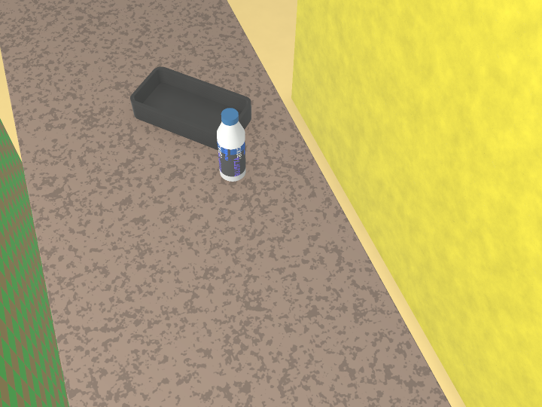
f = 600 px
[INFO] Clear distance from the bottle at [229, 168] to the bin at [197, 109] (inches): 1.0 inches
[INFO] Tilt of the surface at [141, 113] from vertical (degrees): 0 deg
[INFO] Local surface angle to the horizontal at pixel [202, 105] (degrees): 0 deg
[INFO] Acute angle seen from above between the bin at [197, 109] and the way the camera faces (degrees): 66 deg
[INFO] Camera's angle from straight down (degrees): 35 deg
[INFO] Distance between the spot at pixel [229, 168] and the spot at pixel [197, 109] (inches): 7.8 inches
